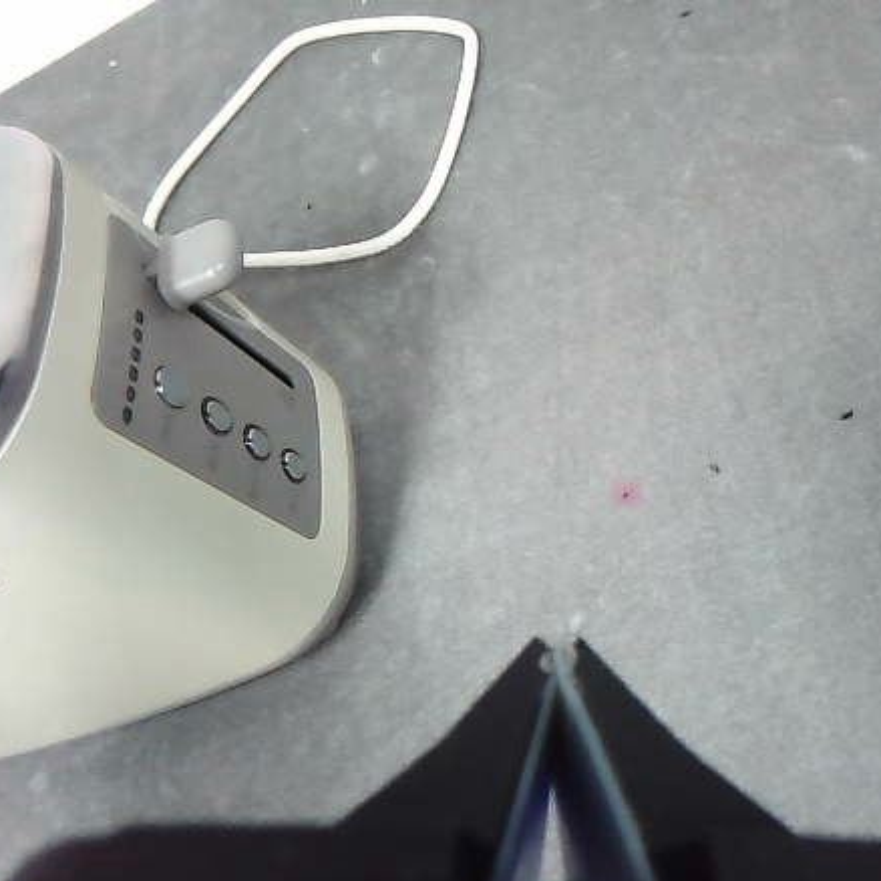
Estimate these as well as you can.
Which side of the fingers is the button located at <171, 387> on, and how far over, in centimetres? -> 12.9 centimetres to the left
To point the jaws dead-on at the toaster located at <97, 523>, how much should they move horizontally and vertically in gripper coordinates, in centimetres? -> 14.0 centimetres to the left, 3.7 centimetres down
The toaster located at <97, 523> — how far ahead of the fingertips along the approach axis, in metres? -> 0.131 metres
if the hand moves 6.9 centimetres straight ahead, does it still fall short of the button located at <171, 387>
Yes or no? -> yes
